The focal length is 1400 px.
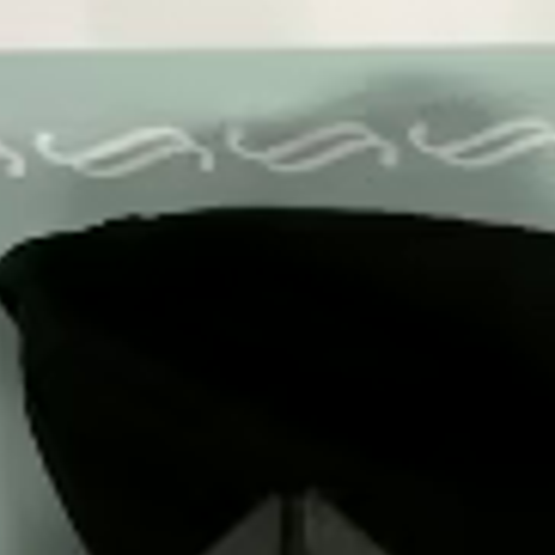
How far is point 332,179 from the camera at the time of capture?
27.9 centimetres

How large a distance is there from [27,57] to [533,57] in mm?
100

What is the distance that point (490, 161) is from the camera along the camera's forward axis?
0.932 ft

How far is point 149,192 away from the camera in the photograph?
0.903 ft

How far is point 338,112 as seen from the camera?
0.276 metres

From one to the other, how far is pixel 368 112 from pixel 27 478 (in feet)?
0.335

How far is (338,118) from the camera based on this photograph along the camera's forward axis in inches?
10.88

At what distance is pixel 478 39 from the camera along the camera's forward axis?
0.277 metres

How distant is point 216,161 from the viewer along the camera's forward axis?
10.87 inches

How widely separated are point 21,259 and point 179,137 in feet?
0.127

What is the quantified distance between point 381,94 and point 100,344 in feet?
0.249

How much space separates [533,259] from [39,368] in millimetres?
92

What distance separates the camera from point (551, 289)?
0.835ft

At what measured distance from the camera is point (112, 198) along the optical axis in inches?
10.82

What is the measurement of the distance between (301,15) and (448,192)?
1.83 inches

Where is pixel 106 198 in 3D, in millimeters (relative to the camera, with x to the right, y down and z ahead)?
(-34, -16, 275)

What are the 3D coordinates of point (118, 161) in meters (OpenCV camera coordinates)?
(-0.031, -0.023, 0.274)

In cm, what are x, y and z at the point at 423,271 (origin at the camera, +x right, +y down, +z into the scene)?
(2.6, -0.1, 25.2)
